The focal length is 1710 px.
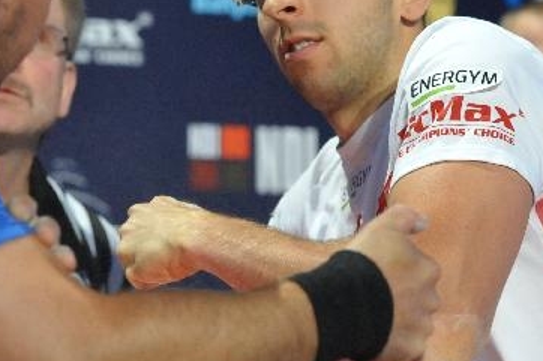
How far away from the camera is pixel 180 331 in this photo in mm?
1348

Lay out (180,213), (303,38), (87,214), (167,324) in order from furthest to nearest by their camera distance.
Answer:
1. (87,214)
2. (303,38)
3. (180,213)
4. (167,324)

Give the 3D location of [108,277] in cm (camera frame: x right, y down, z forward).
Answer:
(-37, 22, 389)

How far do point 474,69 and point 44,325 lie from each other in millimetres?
1041

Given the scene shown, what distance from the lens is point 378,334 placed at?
143cm

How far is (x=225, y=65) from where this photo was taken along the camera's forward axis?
4.27 metres

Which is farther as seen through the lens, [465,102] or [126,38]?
[126,38]

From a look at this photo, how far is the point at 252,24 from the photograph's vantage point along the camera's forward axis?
4292 mm

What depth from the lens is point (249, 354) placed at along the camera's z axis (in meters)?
1.35

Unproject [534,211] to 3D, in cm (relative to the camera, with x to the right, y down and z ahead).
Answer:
(34, 4, 225)

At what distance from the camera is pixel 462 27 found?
2.31m

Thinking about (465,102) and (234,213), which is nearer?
(465,102)

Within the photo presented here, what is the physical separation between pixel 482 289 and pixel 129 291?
2.29 feet

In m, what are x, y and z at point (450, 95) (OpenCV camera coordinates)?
(0.23, -0.11, 2.19)

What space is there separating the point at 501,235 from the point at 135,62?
2.25 m

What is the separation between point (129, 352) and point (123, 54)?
9.60ft

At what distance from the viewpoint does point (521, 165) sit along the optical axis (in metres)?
2.13

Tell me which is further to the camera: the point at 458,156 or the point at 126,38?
the point at 126,38

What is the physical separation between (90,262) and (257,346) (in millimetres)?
2503

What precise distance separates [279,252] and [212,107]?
222 cm

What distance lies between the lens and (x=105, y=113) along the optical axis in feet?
13.8

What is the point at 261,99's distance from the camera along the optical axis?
4.28 meters

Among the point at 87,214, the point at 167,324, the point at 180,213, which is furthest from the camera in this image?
the point at 87,214
